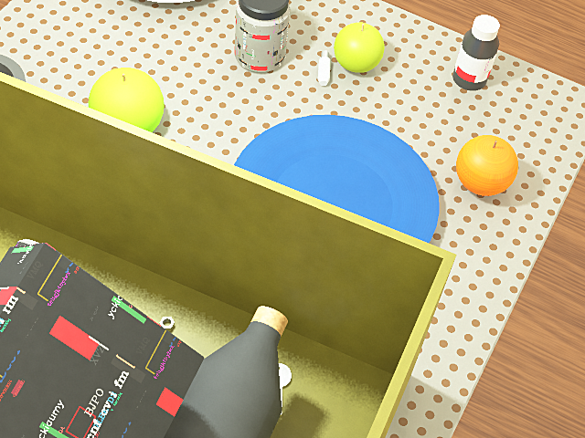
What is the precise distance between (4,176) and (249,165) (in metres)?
0.26

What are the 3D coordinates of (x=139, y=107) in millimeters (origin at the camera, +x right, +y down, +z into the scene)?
(-166, -121, 1085)

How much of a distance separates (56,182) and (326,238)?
11.52 inches

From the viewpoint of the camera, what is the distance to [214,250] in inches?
37.52

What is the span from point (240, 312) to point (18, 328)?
360 mm

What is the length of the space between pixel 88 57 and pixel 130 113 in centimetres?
16.6

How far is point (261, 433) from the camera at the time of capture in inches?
32.76

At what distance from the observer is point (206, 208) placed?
903 mm

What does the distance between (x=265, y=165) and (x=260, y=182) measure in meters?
0.28

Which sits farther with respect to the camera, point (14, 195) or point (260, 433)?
point (14, 195)

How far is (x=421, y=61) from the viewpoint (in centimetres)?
124.7

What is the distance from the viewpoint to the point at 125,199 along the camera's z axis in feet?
3.12

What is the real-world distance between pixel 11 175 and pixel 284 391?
0.35m

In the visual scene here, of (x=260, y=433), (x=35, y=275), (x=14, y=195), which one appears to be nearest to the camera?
(x=35, y=275)

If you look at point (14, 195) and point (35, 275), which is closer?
point (35, 275)

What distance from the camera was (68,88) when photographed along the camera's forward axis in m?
1.18

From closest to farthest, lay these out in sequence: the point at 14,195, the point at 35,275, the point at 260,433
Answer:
the point at 35,275, the point at 260,433, the point at 14,195

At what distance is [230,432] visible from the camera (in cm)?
81.2

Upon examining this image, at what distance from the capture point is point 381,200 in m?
1.11

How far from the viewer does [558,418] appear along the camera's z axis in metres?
1.92

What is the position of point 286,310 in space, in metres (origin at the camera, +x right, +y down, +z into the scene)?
(-0.006, 0.090, 0.982)

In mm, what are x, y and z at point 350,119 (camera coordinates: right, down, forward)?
(67, -116, 1161)
